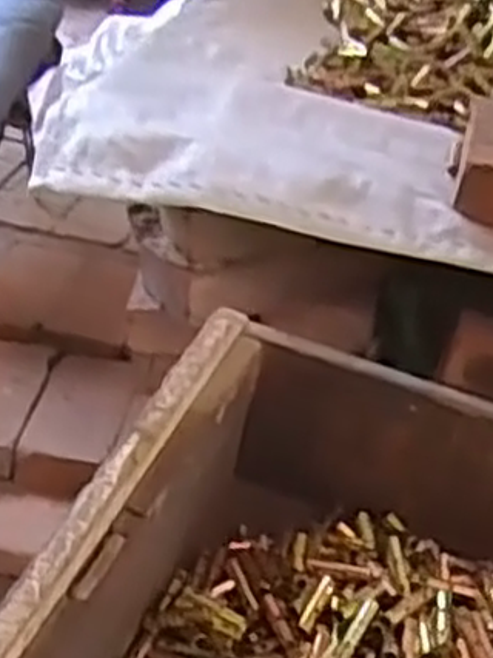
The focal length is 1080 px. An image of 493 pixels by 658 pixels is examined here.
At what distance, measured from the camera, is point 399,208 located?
2.903ft

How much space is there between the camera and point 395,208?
88.3 centimetres

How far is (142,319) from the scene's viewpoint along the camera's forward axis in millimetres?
1022

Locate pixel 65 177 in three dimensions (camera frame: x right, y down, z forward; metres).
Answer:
(-0.150, -0.123, 0.908)

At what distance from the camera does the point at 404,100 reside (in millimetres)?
1054

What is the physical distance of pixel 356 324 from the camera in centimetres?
100.1

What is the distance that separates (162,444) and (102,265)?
1.072 metres

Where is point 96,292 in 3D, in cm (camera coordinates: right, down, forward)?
(-21.4, -5.2, 155.3)

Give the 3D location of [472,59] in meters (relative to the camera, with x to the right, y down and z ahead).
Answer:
(0.213, -0.253, 1.111)

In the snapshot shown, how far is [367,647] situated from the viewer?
0.593 m

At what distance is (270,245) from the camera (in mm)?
965

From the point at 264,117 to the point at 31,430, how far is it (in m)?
0.481

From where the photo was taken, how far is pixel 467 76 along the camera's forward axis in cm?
109.1

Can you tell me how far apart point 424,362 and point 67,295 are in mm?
632

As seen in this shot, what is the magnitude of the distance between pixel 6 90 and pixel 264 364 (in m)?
0.753

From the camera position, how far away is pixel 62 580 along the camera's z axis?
0.457 metres

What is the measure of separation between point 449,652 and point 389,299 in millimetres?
512
